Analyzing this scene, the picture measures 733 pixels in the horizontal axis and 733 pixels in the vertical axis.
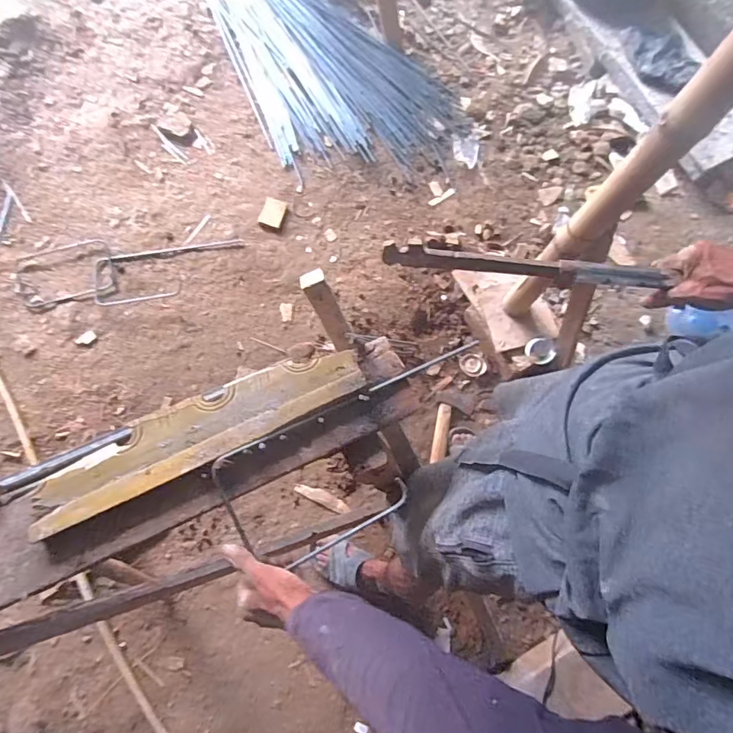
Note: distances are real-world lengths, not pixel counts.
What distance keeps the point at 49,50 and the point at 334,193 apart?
117.4 cm

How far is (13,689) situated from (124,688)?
28.7 centimetres

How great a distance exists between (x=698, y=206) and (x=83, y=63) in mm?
2391

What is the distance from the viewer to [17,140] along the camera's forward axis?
1556 mm

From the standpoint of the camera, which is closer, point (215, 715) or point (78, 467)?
point (78, 467)

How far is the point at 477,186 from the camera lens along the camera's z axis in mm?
1713

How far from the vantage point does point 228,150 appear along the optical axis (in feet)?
5.342

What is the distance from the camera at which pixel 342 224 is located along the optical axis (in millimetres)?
1596

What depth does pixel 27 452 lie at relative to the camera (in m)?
1.355

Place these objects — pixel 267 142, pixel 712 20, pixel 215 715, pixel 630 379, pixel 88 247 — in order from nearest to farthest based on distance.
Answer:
pixel 630 379 → pixel 215 715 → pixel 88 247 → pixel 267 142 → pixel 712 20

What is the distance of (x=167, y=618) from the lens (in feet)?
4.331

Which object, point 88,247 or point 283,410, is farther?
point 88,247

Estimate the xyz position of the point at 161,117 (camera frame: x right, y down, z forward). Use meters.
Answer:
(-0.719, -0.871, 1.638)

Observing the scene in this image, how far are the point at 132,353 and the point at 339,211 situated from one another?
812 mm

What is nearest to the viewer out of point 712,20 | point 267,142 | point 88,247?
point 88,247

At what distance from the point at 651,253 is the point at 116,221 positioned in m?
1.871

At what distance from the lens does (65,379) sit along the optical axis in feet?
4.609

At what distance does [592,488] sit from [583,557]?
0.186 ft

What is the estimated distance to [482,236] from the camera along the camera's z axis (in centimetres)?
164.9

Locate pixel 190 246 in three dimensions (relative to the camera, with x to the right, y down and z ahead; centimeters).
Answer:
(-56.5, -38.4, 149.7)

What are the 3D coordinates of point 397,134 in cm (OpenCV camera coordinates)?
(11.2, -84.3, 169.9)

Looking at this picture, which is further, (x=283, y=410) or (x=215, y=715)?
(x=215, y=715)

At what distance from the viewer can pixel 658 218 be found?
1726 millimetres
